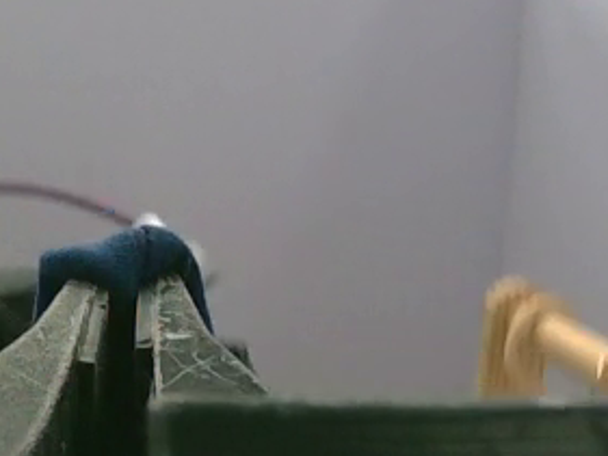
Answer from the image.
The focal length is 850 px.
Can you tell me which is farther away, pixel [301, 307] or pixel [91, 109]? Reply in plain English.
When pixel [301, 307] and pixel [91, 109] are compared by camera distance, the farther is pixel [301, 307].
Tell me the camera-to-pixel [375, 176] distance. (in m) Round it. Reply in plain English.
The estimated depth of pixel [375, 176] from the camera is 0.97 meters.
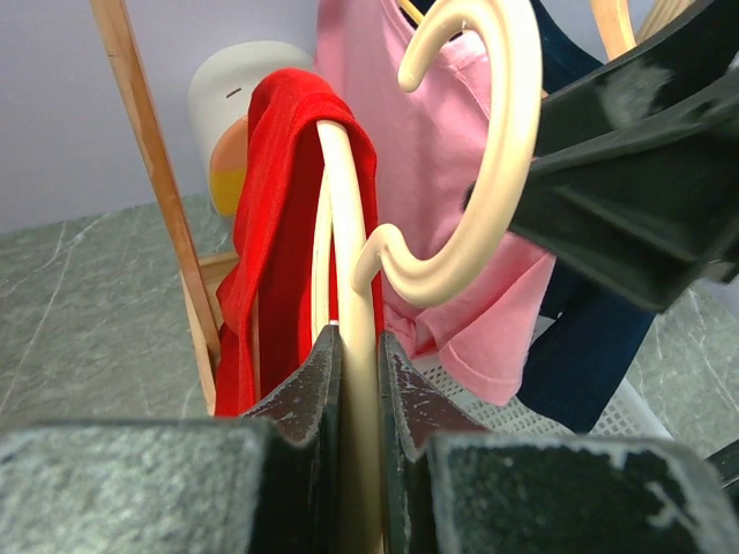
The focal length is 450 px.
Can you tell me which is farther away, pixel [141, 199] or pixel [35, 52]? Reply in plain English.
When pixel [141, 199] and pixel [35, 52] are compared by camera distance, the farther is pixel [141, 199].
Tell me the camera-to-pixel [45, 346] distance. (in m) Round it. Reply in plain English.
The estimated depth of pixel [45, 346] from the camera is 0.60 meters.
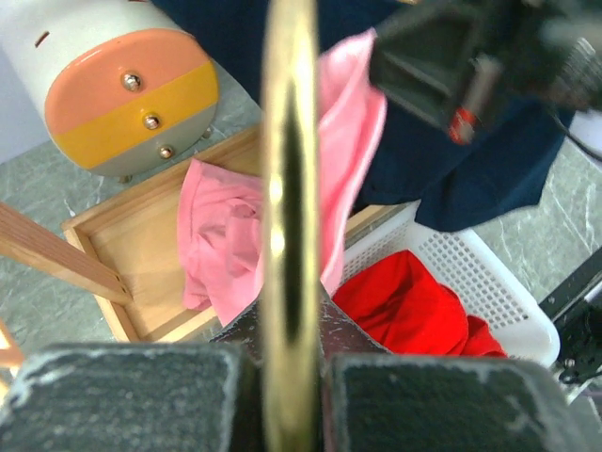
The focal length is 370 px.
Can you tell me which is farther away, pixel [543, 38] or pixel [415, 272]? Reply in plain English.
When pixel [543, 38] and pixel [415, 272] are compared by camera distance, the farther is pixel [415, 272].
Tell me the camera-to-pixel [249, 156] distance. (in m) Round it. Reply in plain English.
The estimated depth of pixel [249, 156] from the camera is 0.63 meters.
